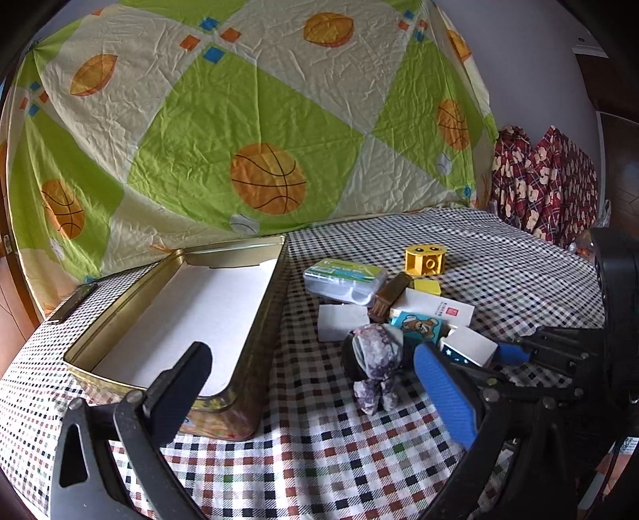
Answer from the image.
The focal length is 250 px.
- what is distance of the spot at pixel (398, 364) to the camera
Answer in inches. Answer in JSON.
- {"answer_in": 5.4}
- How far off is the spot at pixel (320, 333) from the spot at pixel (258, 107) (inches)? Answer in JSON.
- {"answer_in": 17.4}
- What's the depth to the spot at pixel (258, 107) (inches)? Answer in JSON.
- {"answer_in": 15.7}
